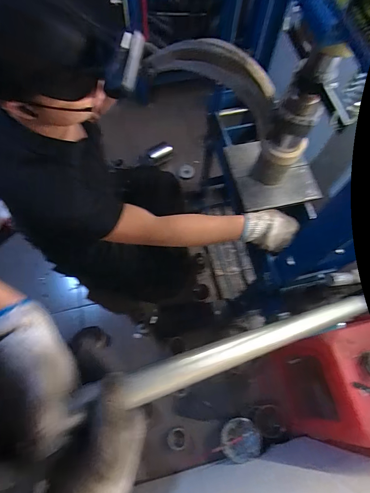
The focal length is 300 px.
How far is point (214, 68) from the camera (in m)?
0.629
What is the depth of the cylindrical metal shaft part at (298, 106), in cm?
61.0
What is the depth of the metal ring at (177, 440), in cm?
106.0
